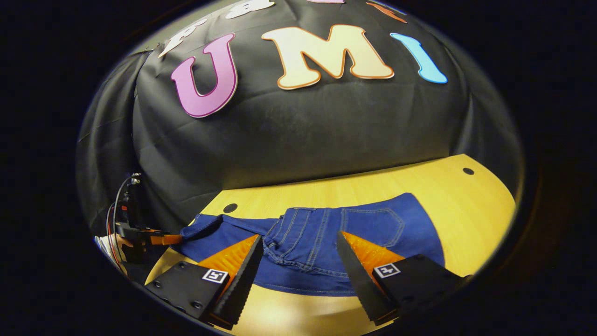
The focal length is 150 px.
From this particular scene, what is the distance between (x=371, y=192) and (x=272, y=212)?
0.314 m

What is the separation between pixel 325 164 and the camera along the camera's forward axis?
487 millimetres

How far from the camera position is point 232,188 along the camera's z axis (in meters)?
0.636

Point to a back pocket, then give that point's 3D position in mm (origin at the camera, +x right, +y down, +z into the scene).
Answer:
(373,224), at (159, 128, 273)

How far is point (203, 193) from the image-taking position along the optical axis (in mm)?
674

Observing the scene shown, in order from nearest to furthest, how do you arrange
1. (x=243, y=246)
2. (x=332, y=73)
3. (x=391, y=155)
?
(x=243, y=246)
(x=332, y=73)
(x=391, y=155)

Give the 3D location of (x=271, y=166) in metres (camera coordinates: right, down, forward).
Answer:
(-0.096, -0.021, 0.515)

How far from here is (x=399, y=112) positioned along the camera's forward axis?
1.155 feet

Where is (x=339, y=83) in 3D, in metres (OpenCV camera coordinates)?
(0.113, -0.277, 0.335)

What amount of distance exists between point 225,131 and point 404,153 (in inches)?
24.53

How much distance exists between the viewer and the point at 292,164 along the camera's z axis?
0.500 meters

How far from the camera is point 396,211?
0.272m

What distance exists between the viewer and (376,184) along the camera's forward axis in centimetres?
43.1

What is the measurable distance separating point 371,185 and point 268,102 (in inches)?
16.72

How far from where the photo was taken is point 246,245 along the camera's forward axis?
11.9cm

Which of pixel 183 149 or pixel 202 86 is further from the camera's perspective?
pixel 183 149

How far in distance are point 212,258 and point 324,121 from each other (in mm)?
426

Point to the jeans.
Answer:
(326, 242)

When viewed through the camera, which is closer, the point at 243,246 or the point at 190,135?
the point at 243,246
